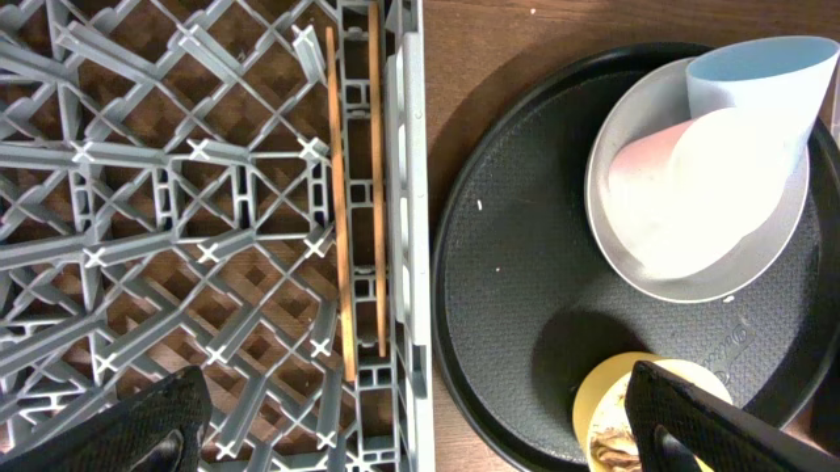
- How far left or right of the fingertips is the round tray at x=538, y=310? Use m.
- 0.094 meters to the right
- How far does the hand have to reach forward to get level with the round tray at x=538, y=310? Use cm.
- 20.9 centimeters
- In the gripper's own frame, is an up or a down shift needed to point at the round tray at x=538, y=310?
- down
